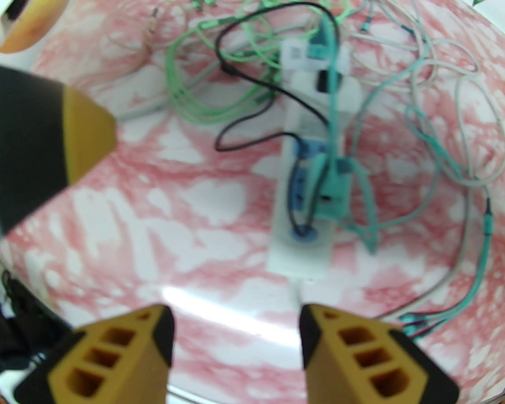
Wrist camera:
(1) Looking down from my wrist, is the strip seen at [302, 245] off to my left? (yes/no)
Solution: No.
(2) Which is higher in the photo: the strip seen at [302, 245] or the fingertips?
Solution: The strip seen at [302, 245].
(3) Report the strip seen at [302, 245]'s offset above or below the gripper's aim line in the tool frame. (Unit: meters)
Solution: Down 0.042 meters.
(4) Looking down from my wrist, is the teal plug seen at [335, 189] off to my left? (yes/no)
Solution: No.
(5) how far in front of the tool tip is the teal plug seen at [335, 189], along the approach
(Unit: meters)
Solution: 0.078 meters.
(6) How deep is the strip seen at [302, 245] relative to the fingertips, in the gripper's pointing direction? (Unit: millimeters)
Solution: 98 millimeters.
